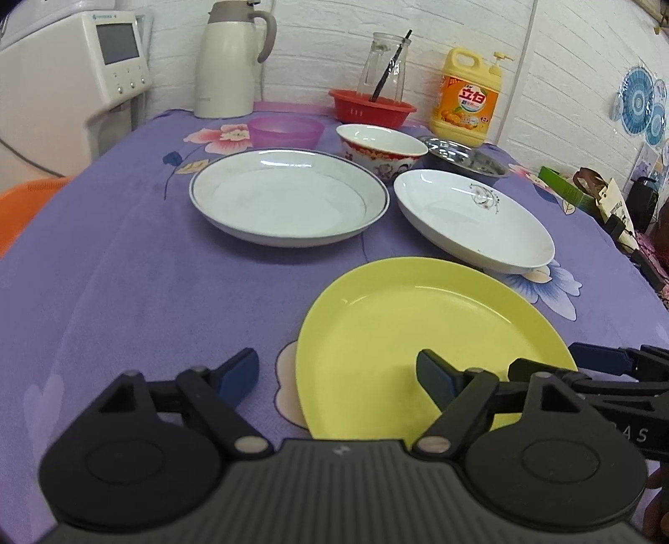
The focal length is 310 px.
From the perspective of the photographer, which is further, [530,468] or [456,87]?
[456,87]

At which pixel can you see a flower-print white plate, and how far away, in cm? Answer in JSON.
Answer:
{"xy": [473, 218], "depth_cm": 33.5}

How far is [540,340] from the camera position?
0.191 meters

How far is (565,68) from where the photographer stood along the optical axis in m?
0.616

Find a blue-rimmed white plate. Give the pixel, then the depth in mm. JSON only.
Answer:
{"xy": [289, 201], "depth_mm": 281}

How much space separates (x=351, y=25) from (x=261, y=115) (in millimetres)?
308

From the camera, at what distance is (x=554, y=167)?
0.865 meters

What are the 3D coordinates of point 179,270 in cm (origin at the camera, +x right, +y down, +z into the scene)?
(-11.8, -0.5, 20.0)

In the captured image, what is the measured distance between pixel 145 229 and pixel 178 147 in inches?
8.80

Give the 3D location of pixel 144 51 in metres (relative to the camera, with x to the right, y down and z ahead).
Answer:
(-0.465, -0.524, 0.461)

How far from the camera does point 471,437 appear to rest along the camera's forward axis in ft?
0.217

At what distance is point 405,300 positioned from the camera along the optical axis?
20.9 cm

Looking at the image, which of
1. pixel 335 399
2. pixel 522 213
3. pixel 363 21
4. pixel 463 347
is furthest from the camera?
pixel 363 21

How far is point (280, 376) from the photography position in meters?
0.157

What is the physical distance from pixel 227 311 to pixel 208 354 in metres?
0.033

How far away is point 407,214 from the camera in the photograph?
0.260 m

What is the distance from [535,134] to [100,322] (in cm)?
109.6

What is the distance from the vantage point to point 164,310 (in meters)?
0.172

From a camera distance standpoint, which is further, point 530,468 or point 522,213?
point 522,213

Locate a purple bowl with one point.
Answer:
(287, 130)

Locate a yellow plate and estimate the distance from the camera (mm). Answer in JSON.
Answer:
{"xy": [431, 335], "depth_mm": 194}
